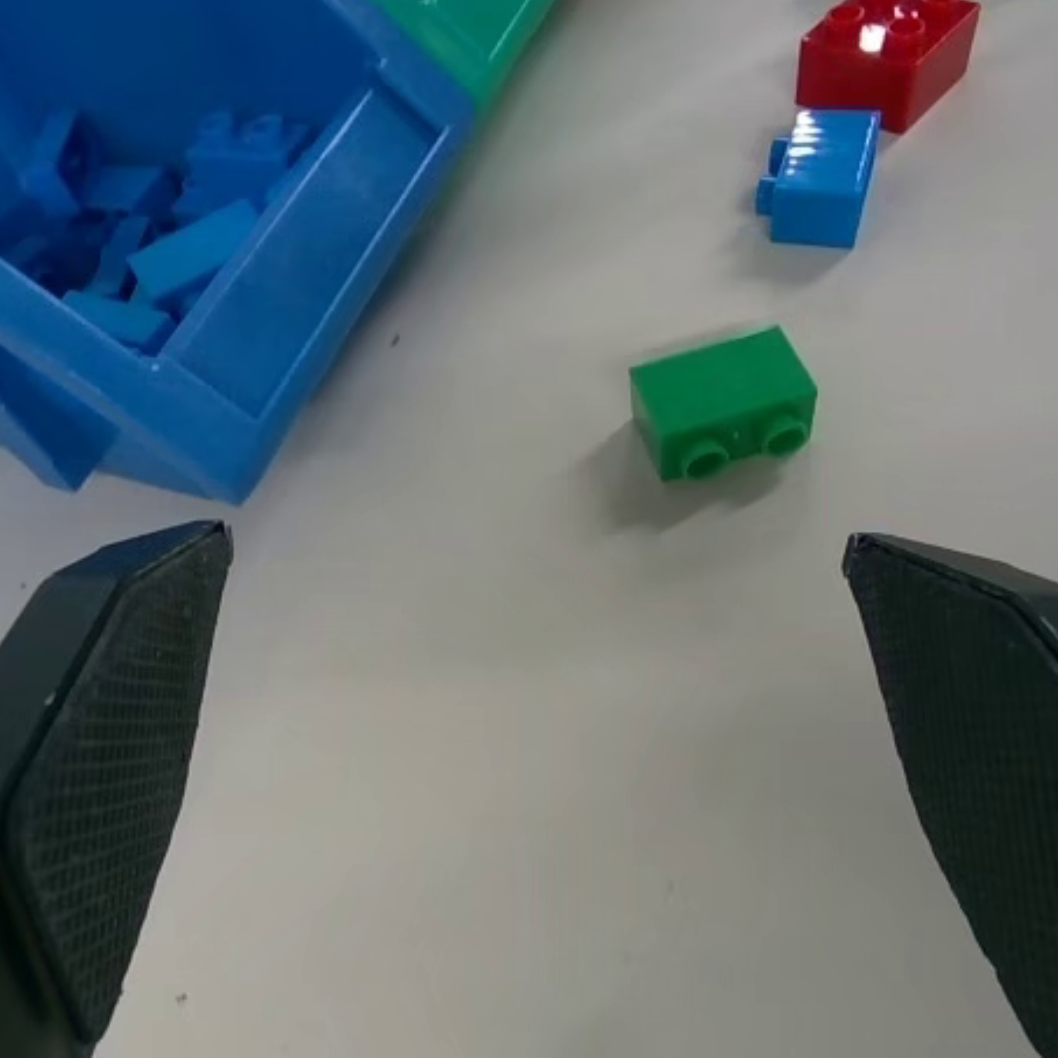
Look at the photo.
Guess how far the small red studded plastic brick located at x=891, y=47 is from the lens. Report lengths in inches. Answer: 9.0
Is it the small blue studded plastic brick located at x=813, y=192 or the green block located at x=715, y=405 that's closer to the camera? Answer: green block
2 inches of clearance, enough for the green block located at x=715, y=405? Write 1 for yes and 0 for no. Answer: 1
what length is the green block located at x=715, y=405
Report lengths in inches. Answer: 1.3
